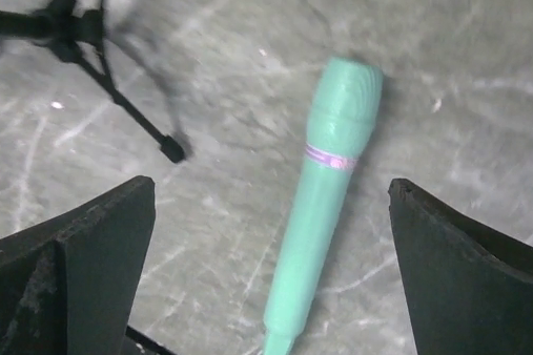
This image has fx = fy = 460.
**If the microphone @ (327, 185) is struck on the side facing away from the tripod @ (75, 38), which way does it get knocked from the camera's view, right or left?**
left

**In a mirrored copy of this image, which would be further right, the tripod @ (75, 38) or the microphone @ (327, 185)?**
the tripod

